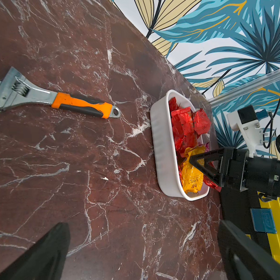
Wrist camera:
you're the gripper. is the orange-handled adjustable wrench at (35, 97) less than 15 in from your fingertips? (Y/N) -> Y
